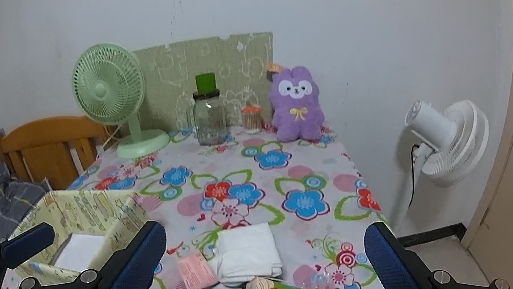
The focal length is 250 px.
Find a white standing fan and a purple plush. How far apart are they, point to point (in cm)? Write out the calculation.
White standing fan: at (443, 140), depth ≈ 59.5 cm
Purple plush: at (297, 106), depth ≈ 62.9 cm
Difference across the image ≈ 45.6 cm
Depth difference = 62.9 - 59.5 = 3.4 cm
Distance = √(difference across the image² + depth difference²) = √(45.6² + 3.4²) = 45.7 cm
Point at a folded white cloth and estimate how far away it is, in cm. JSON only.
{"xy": [251, 253], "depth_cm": 26.0}
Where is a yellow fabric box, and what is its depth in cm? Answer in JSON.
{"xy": [87, 204], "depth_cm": 30.9}
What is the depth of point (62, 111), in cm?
73.5
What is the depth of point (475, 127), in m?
0.489
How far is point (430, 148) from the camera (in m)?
0.643
